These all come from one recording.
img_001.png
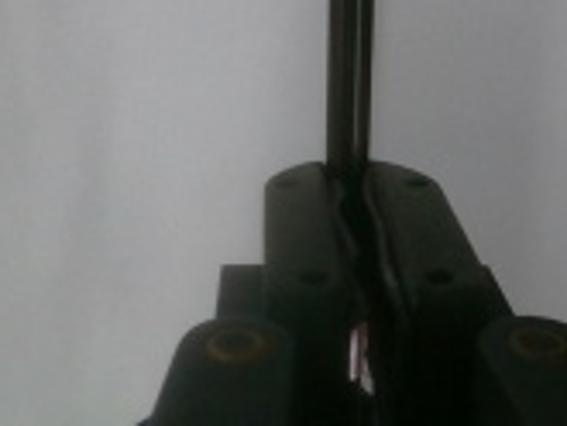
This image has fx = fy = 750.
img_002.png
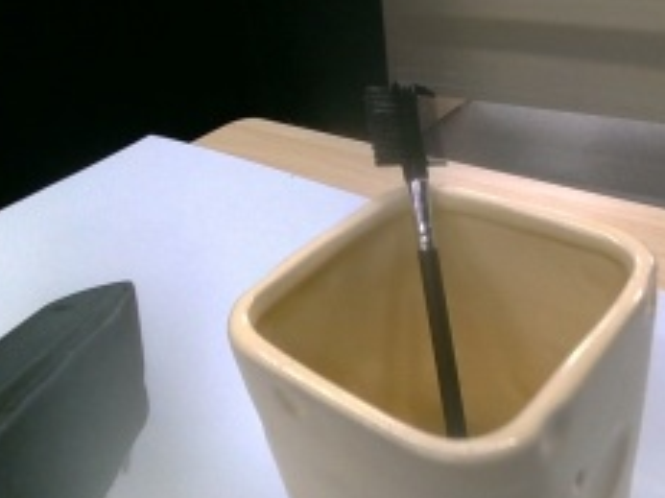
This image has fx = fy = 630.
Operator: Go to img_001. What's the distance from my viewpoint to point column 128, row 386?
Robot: 18 centimetres
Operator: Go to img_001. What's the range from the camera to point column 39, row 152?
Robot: 18 centimetres
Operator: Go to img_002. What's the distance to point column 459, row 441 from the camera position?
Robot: 11 centimetres
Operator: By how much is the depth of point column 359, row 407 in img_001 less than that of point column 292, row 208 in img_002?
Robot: 32 centimetres
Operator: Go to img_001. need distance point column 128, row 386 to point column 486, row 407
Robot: 12 centimetres
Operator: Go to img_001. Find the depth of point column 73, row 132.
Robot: 18 centimetres
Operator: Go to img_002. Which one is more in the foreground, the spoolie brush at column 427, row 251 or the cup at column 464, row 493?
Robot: the cup
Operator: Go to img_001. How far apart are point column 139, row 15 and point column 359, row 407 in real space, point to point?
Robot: 12 centimetres
